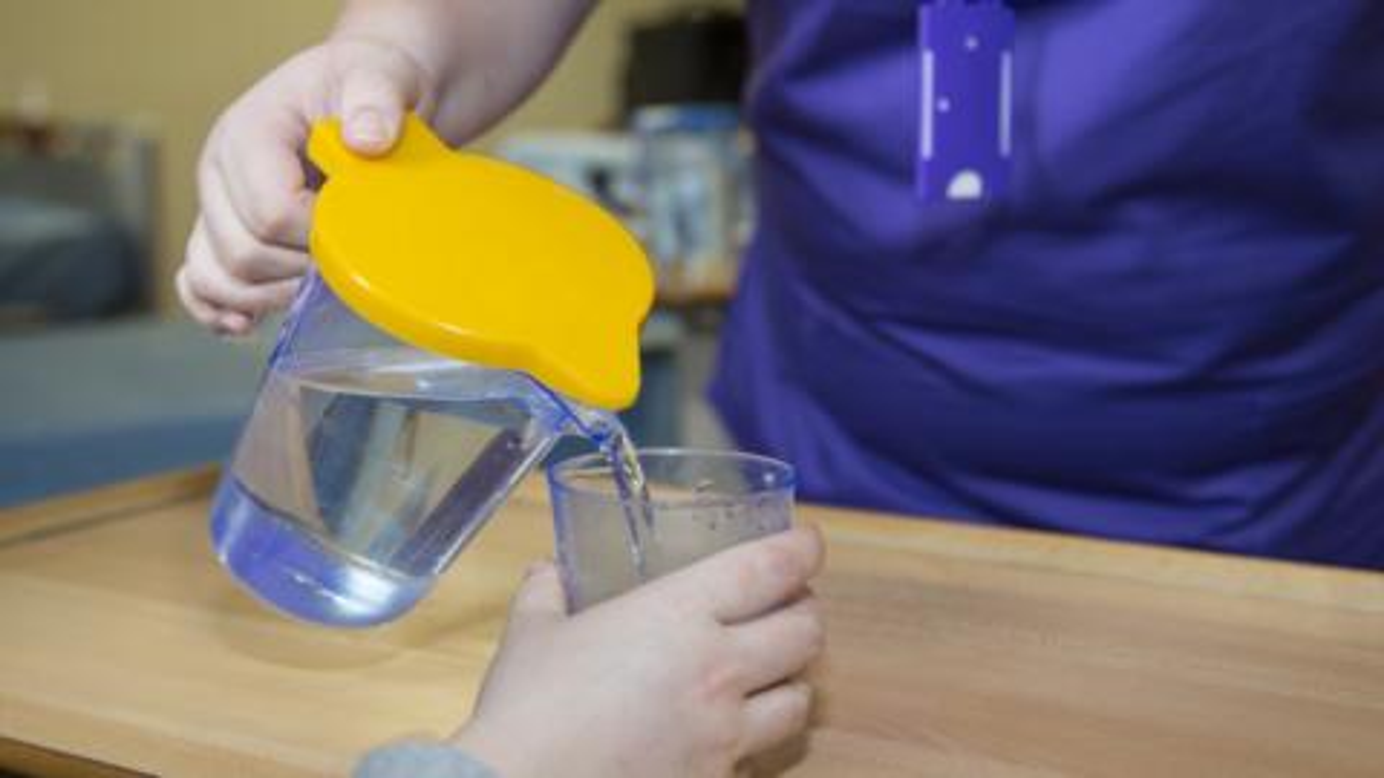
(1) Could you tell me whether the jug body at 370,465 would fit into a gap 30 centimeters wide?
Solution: Yes
